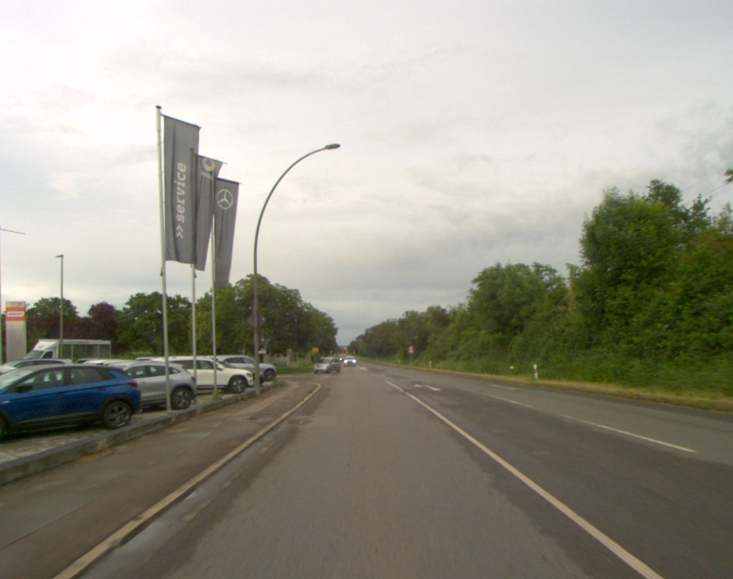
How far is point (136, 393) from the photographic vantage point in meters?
12.1

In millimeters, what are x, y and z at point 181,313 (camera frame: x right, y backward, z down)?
(-26323, -69226, 3742)

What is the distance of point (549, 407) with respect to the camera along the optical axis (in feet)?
42.9

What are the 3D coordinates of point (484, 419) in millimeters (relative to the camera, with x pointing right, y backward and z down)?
(2804, -11060, 3087)

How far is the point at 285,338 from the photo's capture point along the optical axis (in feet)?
161

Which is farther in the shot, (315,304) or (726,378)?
(315,304)

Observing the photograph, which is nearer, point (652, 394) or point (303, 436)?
point (303, 436)

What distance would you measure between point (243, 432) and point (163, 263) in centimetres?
685

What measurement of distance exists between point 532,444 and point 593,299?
61.1 ft

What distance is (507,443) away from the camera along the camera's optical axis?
809 centimetres

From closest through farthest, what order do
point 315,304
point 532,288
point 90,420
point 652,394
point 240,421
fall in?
point 90,420 → point 240,421 → point 652,394 → point 532,288 → point 315,304

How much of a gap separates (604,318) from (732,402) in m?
12.6

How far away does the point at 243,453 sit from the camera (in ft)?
26.6

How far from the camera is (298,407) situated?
1553cm

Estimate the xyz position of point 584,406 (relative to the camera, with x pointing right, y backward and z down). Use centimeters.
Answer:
(606, -1296, 327)

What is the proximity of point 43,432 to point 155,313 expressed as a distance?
204ft

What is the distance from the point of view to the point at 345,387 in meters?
25.2

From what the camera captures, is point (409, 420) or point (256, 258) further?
point (256, 258)

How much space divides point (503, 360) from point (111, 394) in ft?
95.4

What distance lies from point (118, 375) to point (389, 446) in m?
7.41

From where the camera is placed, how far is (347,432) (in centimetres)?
1047

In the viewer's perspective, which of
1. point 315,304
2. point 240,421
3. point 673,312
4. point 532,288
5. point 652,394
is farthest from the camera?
point 315,304

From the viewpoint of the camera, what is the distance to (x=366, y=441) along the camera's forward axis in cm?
906
